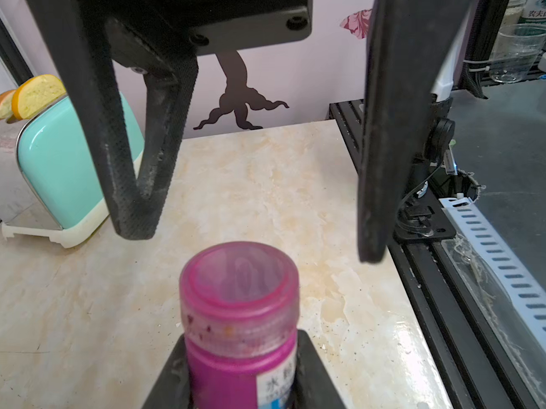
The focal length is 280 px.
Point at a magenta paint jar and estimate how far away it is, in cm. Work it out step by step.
Location: (239, 280)
Endpoints: (185, 338), (296, 335)
Apparent size = √((296 - 185)² + (338 - 335)²) = 111 px
Real size ≈ 2.8 cm
Distance from the camera = focal length × real size / apparent size = 280 × 2.8 / 111 = 7.1 cm
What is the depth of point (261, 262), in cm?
8.0
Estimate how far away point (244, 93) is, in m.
0.699
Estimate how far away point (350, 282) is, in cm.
34.0
